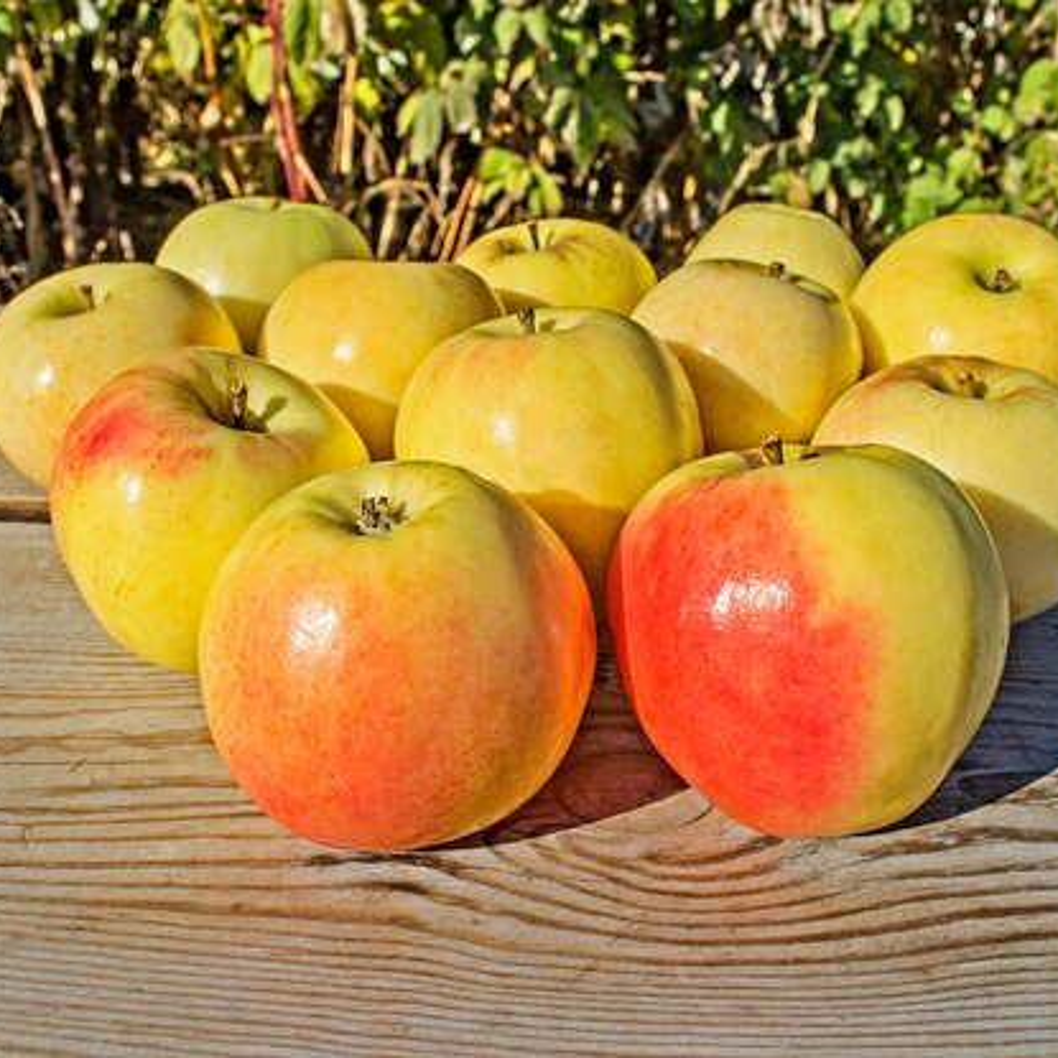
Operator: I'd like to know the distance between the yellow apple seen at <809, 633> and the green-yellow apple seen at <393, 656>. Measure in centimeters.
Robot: My estimate is 7.8 cm.
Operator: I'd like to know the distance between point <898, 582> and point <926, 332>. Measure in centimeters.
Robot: My estimate is 15.4 cm.
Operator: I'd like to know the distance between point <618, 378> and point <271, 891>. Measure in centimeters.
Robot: My estimate is 13.5 cm.
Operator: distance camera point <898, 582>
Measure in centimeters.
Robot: 39.3 cm, roughly.
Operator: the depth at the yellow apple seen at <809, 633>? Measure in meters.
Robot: It's roughly 0.394 m from the lens.
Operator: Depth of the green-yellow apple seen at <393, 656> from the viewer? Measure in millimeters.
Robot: Estimated at 388 mm.
